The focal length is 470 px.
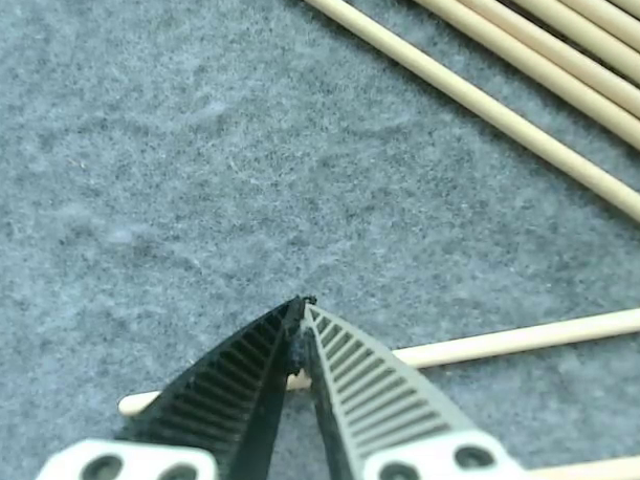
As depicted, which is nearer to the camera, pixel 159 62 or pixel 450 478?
pixel 450 478

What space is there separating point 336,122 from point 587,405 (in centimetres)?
10.1

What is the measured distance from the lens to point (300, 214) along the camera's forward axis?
136mm

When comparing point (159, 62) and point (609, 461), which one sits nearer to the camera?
point (609, 461)

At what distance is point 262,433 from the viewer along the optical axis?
9.3 cm

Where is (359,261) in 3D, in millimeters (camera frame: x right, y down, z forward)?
(11, 6, 133)

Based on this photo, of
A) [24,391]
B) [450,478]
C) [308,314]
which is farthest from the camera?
[24,391]

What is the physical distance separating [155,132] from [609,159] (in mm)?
129

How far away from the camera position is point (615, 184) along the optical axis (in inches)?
4.91

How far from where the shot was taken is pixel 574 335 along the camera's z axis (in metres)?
0.122

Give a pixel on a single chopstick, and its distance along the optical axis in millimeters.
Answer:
[526, 340], 123 millimeters

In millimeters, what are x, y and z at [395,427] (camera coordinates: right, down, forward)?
(13, 32, 81)

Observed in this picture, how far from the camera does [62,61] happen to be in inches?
5.81

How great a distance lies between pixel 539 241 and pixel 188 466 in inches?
4.10

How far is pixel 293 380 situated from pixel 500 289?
2.41 inches

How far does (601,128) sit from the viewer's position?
130 millimetres

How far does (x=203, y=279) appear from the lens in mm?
137

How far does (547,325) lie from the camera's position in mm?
124
